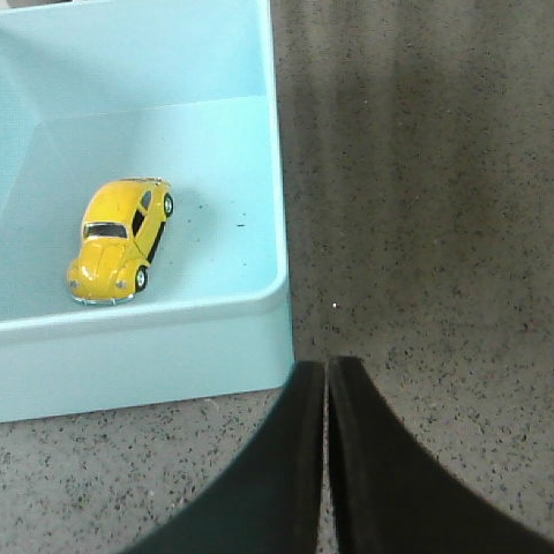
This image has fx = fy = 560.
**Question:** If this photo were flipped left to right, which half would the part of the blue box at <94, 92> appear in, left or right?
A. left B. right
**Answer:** B

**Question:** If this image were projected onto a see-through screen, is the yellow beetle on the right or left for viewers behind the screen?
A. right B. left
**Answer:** A

